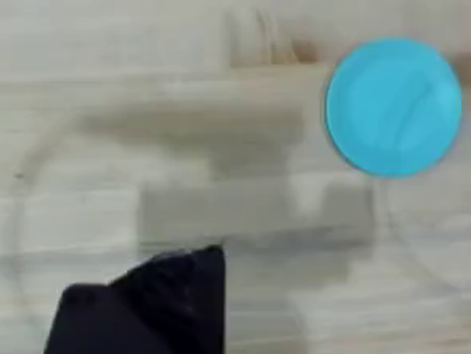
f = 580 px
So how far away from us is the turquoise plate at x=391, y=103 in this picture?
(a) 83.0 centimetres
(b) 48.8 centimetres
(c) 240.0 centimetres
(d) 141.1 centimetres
b
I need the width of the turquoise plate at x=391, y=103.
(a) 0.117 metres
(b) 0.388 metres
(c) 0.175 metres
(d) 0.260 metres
a
